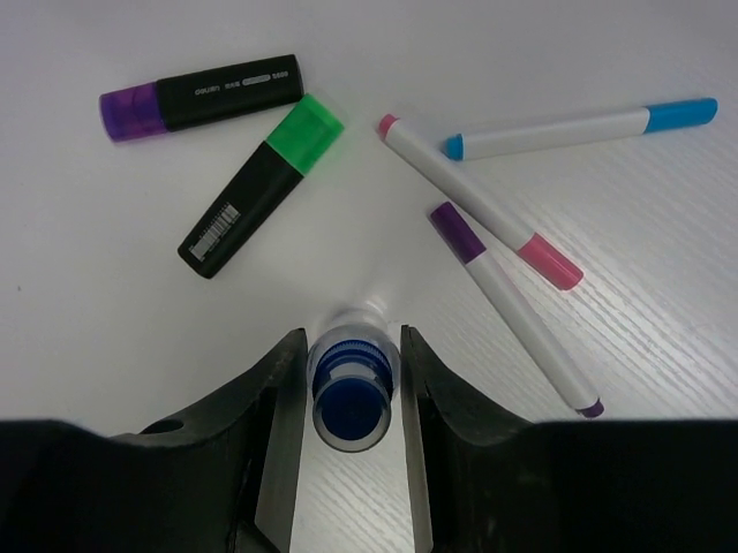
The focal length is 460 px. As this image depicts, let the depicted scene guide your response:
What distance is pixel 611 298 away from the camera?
0.215 m

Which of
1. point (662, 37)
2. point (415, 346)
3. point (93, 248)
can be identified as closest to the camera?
point (415, 346)

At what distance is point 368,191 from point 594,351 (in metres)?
0.134

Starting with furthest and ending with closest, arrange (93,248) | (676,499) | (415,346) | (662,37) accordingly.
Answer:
1. (93,248)
2. (662,37)
3. (415,346)
4. (676,499)

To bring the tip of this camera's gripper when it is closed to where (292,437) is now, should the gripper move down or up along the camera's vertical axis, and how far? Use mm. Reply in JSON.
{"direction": "down", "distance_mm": 21}

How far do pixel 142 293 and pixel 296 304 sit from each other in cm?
8.5

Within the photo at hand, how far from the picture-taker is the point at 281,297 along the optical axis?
0.232 metres

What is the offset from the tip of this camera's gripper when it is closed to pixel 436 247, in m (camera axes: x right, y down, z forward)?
(0.037, -0.035, 0.075)

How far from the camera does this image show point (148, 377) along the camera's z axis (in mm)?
240

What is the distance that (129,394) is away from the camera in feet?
0.790

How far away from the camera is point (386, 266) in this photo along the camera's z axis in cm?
22.7

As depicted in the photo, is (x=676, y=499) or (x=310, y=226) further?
(x=310, y=226)

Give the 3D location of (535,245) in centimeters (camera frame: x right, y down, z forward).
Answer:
(7.7, -1.6, 21.2)

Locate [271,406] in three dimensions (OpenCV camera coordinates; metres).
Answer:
(-0.020, 0.026, 0.092)

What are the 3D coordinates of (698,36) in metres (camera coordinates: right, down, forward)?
(0.155, -0.116, 0.214)

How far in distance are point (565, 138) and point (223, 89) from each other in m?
0.168

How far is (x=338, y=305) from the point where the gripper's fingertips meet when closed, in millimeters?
81

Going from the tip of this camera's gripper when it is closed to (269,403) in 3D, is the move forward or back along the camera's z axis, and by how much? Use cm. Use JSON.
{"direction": "back", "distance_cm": 5.8}

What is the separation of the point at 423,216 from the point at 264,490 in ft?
0.535

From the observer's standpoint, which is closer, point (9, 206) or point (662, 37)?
point (662, 37)

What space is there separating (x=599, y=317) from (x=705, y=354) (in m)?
0.050

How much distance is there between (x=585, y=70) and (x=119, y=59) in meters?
0.244

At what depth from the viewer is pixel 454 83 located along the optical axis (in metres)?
0.226

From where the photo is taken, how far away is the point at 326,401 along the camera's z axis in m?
0.121

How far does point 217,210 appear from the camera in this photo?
0.226m

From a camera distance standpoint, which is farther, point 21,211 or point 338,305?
point 21,211

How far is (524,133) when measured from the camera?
0.215m
